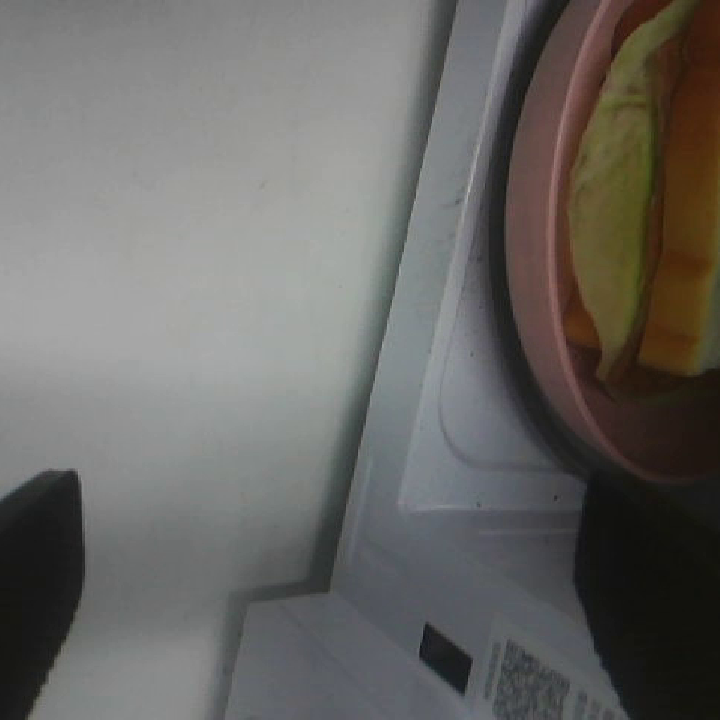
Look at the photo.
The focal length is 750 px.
whats the distance to the sandwich seen at (702, 180) from the gripper fingers
(in mm)
214 mm
In the left-right direction, how far is the dish seen at (539, 315) from the fingers in mm?
right: 70 mm
Tell me whether the jaws would still fall short of the dish seen at (539, 315) once pushed 76 mm along their axis.
yes
